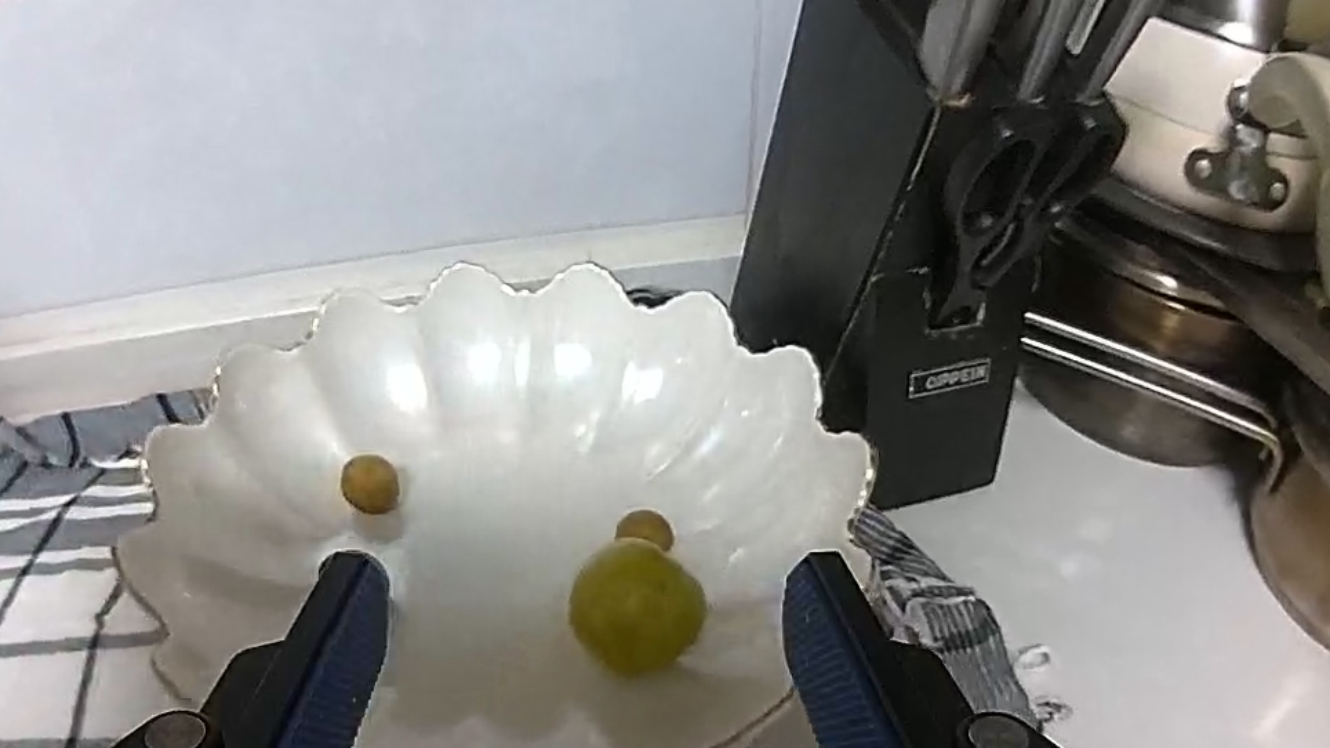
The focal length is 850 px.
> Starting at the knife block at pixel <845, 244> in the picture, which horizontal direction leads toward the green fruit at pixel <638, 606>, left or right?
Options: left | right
left
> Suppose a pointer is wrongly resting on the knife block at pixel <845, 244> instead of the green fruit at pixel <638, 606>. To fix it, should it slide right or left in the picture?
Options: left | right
left
